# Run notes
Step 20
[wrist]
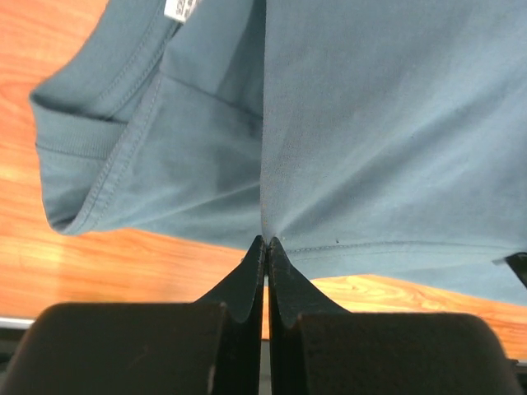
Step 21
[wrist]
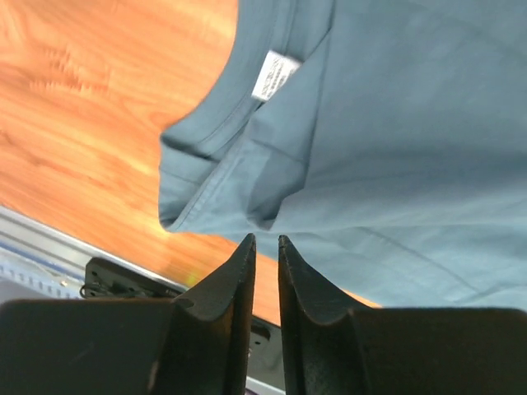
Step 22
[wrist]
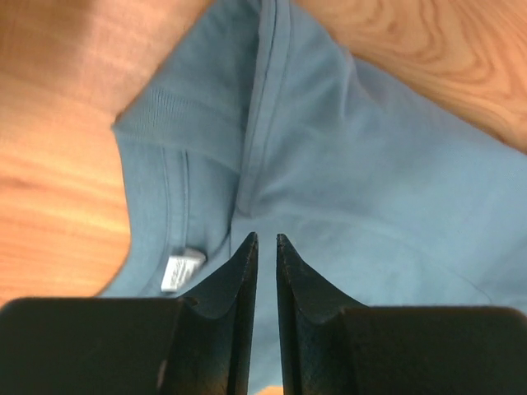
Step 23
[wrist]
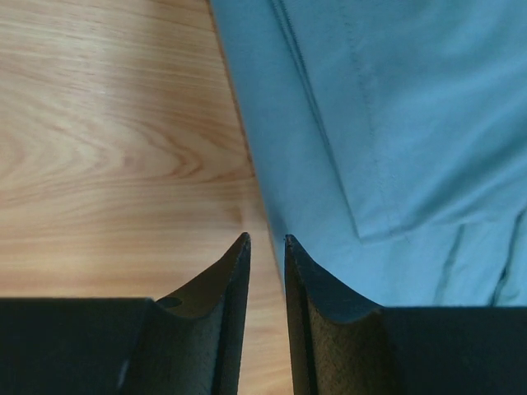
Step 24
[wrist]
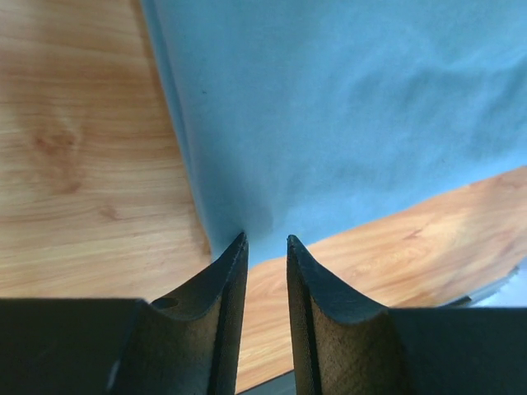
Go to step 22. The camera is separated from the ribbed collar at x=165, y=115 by 131 millimeters.
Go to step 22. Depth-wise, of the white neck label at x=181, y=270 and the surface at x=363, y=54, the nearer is the surface at x=363, y=54.
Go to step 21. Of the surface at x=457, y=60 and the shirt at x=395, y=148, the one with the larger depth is the shirt at x=395, y=148.
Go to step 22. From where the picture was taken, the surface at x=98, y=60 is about 119 millimeters away.
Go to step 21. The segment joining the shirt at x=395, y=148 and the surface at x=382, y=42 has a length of 58 millimeters.
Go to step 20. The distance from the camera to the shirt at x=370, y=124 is 154 millimeters.
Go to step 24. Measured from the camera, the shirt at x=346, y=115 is 148 millimeters away.
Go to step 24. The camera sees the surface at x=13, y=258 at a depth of 121 millimeters.
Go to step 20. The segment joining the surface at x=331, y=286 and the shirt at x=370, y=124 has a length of 166 millimeters.
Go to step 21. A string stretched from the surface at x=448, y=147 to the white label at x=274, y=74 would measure 104 millimeters.
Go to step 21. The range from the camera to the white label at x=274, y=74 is 172 millimeters.
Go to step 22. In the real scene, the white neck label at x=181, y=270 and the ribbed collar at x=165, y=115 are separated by 86 millimeters, point to point.
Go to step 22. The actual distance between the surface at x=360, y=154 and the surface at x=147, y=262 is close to 129 millimeters.
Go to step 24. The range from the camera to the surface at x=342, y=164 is 164 millimeters.
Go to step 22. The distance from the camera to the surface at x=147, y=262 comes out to 180 millimeters.
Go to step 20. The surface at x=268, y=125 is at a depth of 145 millimeters.
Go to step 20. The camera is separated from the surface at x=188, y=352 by 30 millimeters.
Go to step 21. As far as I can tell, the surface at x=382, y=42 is 154 millimeters from the camera.
